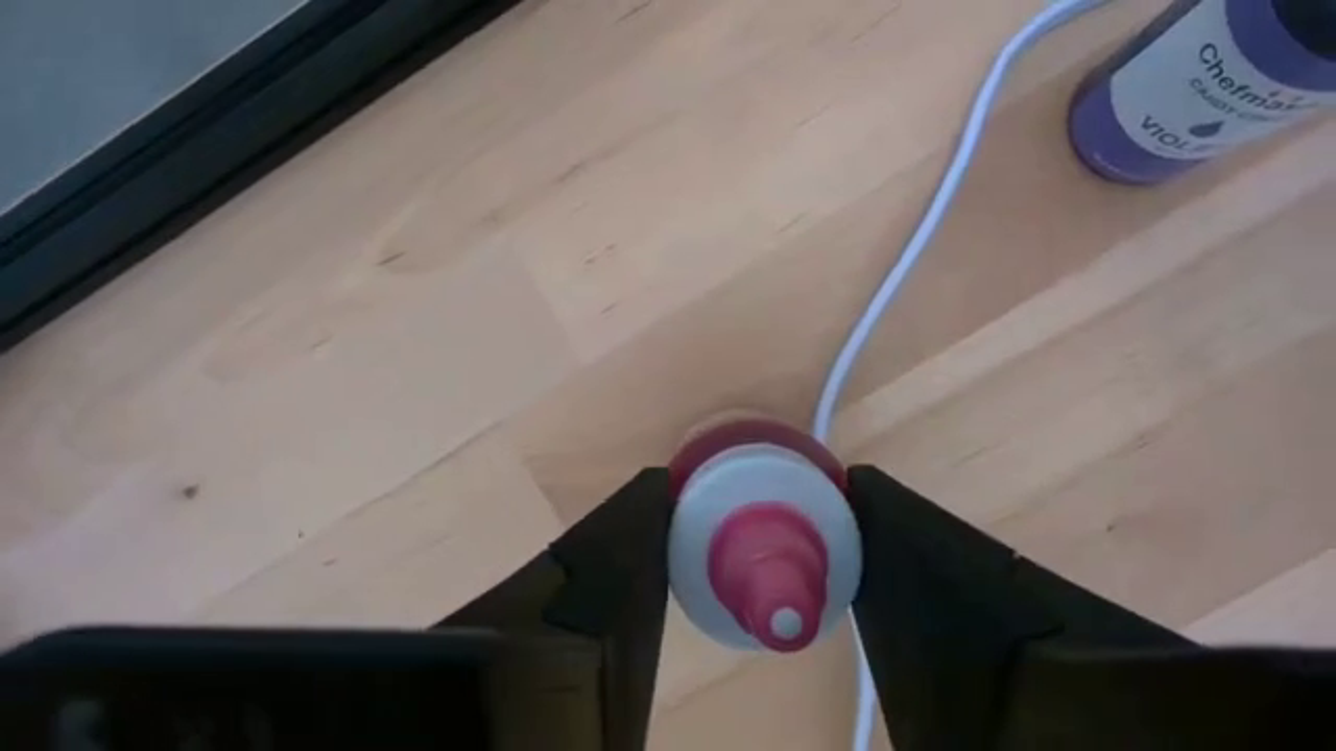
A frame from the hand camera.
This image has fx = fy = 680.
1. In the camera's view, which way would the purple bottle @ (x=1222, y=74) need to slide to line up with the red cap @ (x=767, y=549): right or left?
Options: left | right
left
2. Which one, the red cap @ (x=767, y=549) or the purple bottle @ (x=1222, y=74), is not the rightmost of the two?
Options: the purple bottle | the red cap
the red cap
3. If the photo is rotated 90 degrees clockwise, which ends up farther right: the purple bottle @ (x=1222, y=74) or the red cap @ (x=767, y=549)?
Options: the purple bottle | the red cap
the purple bottle
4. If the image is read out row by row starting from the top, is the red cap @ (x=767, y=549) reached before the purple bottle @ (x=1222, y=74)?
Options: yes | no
no
